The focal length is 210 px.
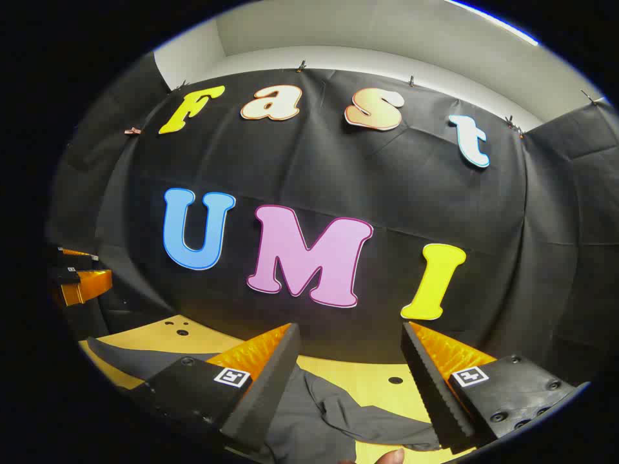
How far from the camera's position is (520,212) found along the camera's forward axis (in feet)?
1.695

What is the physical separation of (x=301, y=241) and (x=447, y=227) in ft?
1.608

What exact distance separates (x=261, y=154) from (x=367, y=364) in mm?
1007

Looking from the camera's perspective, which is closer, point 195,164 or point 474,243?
point 474,243

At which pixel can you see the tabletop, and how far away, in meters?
(378, 380), 0.536 meters

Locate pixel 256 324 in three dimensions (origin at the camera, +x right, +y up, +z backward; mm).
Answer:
(-217, -392, -701)

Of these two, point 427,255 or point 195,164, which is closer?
point 427,255

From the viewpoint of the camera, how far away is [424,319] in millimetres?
593

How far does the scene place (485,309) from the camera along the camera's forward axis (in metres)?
0.535

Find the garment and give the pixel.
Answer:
(333, 412)

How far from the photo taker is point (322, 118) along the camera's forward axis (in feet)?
2.260

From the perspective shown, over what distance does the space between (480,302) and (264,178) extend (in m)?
0.960

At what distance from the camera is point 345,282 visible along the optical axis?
0.620 meters

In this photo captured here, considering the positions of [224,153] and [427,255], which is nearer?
[427,255]

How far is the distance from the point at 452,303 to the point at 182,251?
1.012 metres

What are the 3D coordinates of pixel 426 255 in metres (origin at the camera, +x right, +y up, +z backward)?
(0.372, -0.086, -0.582)

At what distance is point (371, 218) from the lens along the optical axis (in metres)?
0.629

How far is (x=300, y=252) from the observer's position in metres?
0.647

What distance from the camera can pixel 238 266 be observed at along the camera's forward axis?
2.209ft
